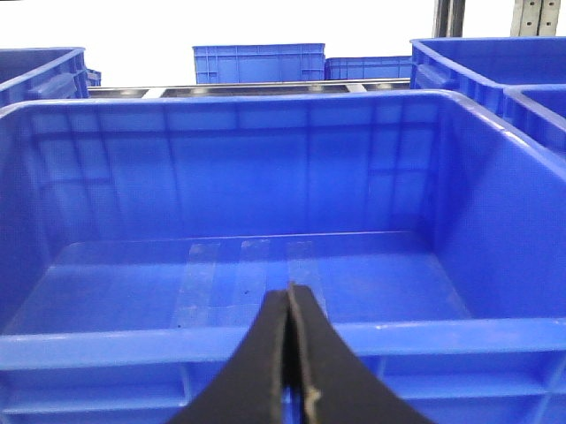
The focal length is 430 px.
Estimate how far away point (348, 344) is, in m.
0.142
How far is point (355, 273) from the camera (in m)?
0.411
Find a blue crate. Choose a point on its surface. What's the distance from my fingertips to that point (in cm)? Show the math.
Where the fingertips would meet: at (289, 320), depth ≈ 11.7 cm
Blue crate: at (271, 62), depth ≈ 107.9 cm
Ahead = object depth - fingertip depth = 107.9 - 11.7 = 96.2 cm
Right of the fingertips ≈ -3.7 cm
Down from the fingertips ≈ -38.2 cm
Distance = sqrt(ahead^2 + right^2 + down^2) = sqrt(96.2^2 + (-3.7)^2 + (-38.2)^2) = 103.6 cm
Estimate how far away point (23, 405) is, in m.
0.158
